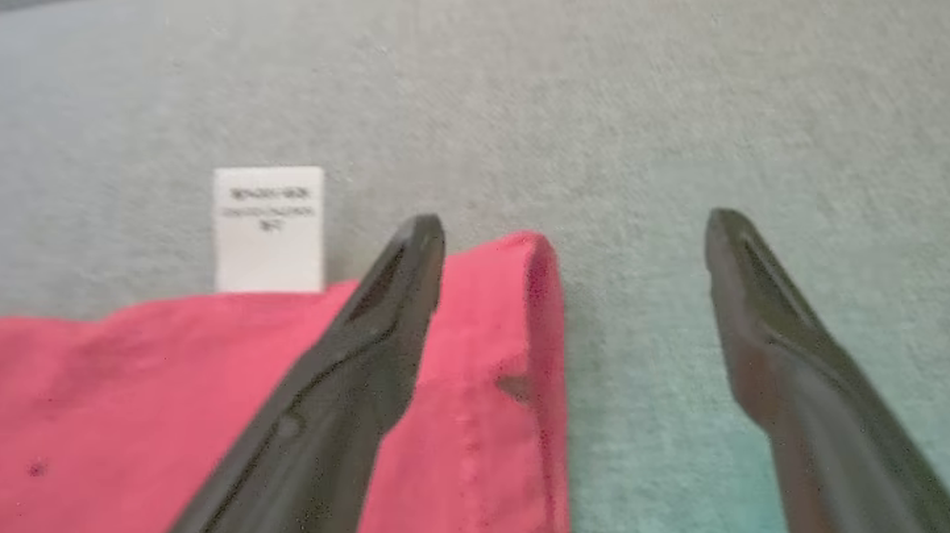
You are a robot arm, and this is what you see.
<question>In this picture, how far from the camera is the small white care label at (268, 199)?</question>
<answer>16.4 centimetres</answer>
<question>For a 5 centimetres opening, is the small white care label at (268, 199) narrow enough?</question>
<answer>yep</answer>
